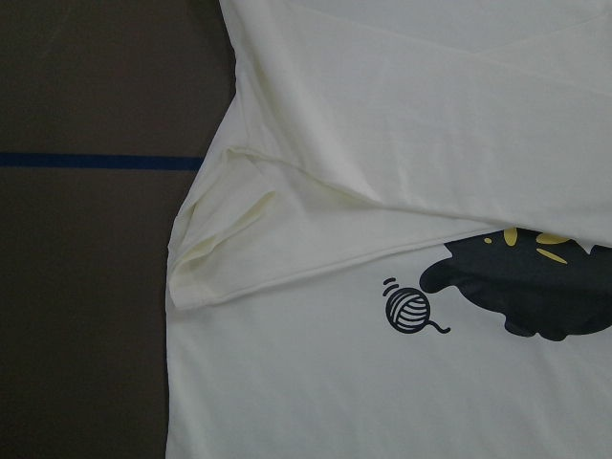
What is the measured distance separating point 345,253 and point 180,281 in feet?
0.37

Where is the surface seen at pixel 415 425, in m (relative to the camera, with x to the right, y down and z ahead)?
(0.071, 0.126, 0.290)

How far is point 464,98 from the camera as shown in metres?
0.35

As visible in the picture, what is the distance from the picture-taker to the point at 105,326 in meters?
0.28

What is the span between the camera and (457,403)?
0.972 feet

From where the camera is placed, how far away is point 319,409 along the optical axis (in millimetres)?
286

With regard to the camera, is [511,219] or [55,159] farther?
[511,219]

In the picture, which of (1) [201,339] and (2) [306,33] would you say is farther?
(2) [306,33]

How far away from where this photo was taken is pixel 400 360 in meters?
0.30

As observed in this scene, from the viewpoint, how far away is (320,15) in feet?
1.16

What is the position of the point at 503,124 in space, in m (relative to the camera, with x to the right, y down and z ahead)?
(0.153, -0.083, 0.345)

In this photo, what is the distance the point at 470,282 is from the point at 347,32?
215 mm

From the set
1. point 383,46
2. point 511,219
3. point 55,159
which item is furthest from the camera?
point 383,46

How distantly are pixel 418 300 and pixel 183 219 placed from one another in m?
0.17

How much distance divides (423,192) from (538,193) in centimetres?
9.0

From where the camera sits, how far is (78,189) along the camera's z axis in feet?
0.99

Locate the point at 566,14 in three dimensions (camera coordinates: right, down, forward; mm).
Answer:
(223, -187, 379)

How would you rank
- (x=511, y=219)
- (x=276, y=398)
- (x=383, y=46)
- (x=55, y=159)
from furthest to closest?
1. (x=383, y=46)
2. (x=511, y=219)
3. (x=55, y=159)
4. (x=276, y=398)

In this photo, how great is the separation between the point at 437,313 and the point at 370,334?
0.05 metres

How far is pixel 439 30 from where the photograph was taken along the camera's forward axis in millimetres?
361

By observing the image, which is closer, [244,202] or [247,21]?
[244,202]

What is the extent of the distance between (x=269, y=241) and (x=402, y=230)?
9.5cm

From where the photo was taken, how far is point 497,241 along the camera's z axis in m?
0.32
